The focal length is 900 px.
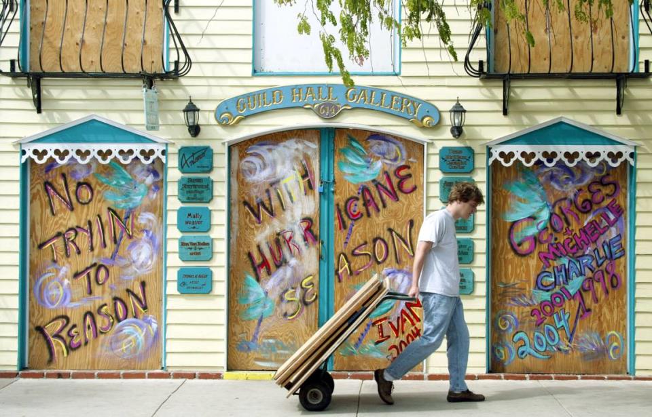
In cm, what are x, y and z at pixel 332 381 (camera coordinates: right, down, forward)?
(5, 145, 754)

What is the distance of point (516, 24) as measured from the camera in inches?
352

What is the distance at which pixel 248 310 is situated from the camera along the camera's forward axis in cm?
892

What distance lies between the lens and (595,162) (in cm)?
874

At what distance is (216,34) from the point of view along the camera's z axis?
893 centimetres

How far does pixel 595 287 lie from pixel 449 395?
85.0 inches

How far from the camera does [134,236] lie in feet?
29.4

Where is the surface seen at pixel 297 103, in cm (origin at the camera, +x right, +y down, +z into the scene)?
(-28, -103, 884)

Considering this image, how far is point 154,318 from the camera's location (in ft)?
29.4

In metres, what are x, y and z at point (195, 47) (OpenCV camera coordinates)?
(-1.29, -1.60, 8.92)

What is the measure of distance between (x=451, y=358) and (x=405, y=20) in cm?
336

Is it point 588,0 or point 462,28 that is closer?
point 588,0

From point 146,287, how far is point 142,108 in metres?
1.77

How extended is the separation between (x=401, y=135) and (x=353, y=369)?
2.36 m

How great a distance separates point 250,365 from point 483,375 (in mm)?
2293

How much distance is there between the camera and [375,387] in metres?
8.35

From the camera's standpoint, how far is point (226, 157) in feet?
29.0

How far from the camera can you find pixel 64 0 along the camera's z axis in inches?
356

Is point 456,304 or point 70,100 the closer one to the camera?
point 456,304

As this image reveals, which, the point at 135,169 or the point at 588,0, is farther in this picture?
the point at 135,169

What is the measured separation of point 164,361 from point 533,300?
12.1 feet
